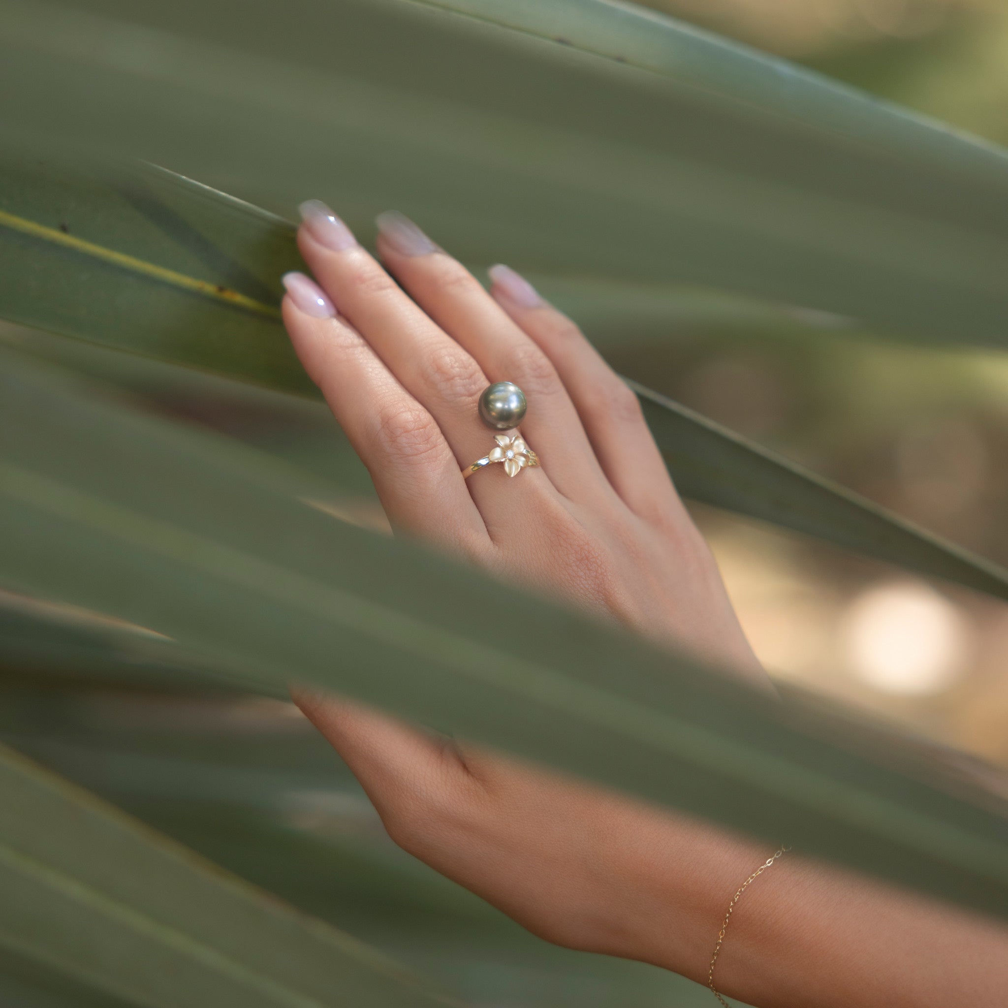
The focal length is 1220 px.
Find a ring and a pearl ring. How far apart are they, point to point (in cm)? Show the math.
Ring: at (506, 456), depth ≈ 29.2 cm
Pearl ring: at (504, 418), depth ≈ 28.7 cm
Offset in the image plane ≈ 0.9 cm
Depth offset = 29.2 - 28.7 = 0.5 cm
Distance = sqrt(offset in the image plane^2 + depth offset^2) = sqrt(0.9^2 + 0.5^2) = 1.0 cm
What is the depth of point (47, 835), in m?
0.219
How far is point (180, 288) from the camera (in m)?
0.238
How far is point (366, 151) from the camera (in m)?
0.140
